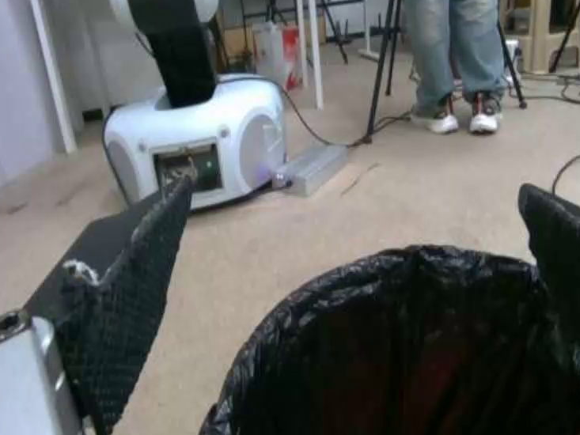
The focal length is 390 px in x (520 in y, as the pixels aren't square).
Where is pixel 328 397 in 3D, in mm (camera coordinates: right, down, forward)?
(28, 95, 274)

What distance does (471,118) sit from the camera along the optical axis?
1287 millimetres

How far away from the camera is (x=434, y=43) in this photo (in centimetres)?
122.8

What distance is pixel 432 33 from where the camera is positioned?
1217mm

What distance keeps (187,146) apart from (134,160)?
5.87 inches

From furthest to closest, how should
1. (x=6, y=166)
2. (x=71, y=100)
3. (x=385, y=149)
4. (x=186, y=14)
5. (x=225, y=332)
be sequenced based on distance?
(x=71, y=100)
(x=6, y=166)
(x=385, y=149)
(x=186, y=14)
(x=225, y=332)

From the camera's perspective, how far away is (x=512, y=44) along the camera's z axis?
169.8cm

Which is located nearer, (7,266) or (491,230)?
(491,230)

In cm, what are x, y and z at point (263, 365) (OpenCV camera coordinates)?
(-1.5, 6.6, 23.2)

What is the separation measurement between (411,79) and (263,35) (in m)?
0.815

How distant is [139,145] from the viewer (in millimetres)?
1003

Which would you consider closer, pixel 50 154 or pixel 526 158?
pixel 526 158

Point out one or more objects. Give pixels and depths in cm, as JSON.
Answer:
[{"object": "black liner", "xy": [405, 336], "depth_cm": 27.4}]

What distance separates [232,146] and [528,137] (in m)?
0.953

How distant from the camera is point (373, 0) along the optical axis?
10.343 feet

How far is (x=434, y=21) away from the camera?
1.204 meters

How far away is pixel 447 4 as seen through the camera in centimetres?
120.3

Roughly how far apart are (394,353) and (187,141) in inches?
32.50
